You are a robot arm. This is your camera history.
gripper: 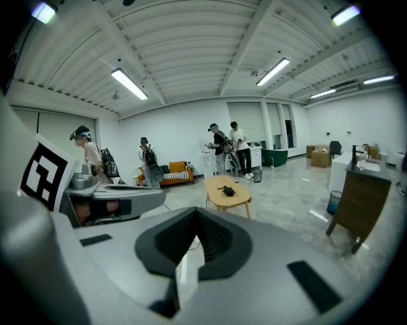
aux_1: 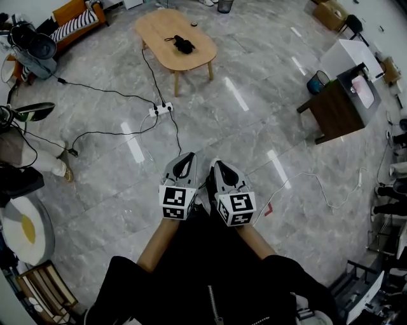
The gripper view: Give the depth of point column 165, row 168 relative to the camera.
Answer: 3.16 m.
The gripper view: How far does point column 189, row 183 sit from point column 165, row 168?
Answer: 1.00 m.
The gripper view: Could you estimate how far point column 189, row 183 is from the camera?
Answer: 2.90 m.
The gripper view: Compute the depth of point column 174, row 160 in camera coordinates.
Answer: 3.23 m.
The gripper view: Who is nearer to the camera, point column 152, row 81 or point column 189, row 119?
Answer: Point column 152, row 81.
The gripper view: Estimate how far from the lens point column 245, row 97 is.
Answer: 3.04 m.
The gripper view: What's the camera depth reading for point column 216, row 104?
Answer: 3.03 m.
